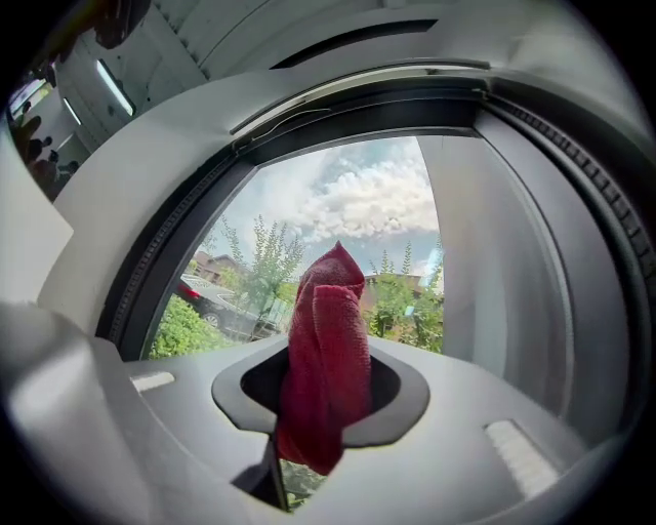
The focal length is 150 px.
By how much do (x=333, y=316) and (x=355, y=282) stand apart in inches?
1.47

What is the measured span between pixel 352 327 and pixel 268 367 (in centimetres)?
4.5

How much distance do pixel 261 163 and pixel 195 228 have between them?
0.304m

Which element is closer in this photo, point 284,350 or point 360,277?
point 284,350

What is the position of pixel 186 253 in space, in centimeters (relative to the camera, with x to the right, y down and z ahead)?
(-36.9, -1.6, 32.3)

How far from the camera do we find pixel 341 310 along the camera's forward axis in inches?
2.70

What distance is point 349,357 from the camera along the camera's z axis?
0.060 meters

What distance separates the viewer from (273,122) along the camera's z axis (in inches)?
12.70

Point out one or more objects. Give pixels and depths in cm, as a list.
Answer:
- cloth [328, 359]: 6.2 cm

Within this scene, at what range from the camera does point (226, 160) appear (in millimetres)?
386

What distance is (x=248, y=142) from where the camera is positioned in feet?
1.223

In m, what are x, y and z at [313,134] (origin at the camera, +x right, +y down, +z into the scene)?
(-0.035, -0.318, 0.330)

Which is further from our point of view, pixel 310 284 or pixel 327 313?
pixel 310 284

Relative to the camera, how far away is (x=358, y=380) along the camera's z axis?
0.185 feet

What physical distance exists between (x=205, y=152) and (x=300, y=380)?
601 mm

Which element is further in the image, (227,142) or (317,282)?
(227,142)

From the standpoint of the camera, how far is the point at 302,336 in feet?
0.243

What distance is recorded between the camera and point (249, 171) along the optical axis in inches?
18.25
